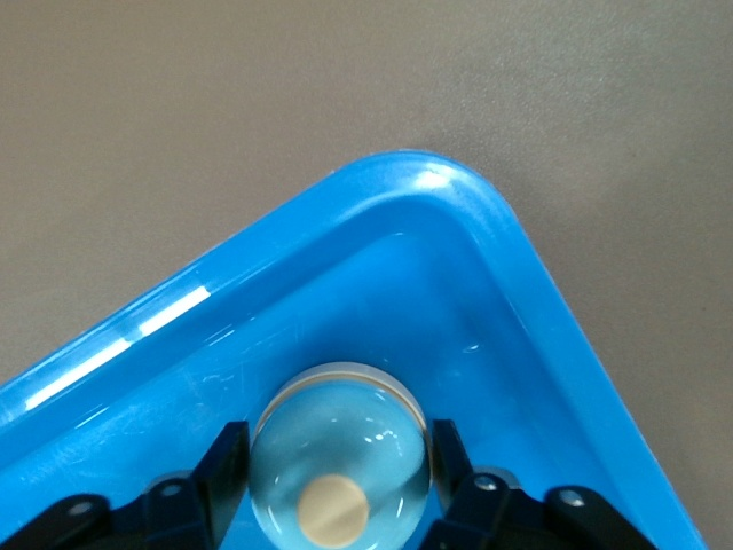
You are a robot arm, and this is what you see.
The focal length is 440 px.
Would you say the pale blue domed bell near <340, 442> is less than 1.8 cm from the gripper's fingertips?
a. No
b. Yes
a. No
